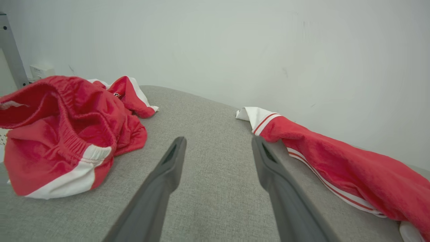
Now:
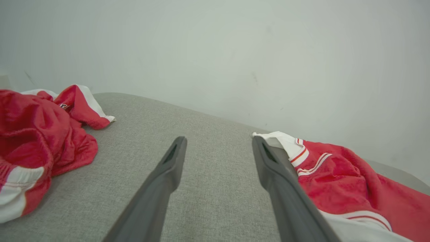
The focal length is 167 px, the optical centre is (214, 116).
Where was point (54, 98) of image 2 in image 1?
[107, 87]
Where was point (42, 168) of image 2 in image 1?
[110, 148]
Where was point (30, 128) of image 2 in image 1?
[95, 113]
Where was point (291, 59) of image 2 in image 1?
[327, 54]
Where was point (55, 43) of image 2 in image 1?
[97, 39]
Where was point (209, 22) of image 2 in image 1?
[243, 16]
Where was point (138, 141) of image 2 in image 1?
[180, 130]
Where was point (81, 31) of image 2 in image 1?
[120, 27]
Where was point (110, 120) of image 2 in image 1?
[155, 110]
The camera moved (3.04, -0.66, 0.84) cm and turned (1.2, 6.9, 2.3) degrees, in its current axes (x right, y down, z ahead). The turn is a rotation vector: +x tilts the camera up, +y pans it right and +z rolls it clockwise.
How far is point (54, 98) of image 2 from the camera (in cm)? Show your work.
Same point in image 1: (107, 87)
Lens distortion: too large to triangulate
Depth ≈ 24.1 cm
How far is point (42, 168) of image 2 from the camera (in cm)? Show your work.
Same point in image 1: (110, 148)
Lens distortion: too large to triangulate
Depth ≈ 13.4 cm
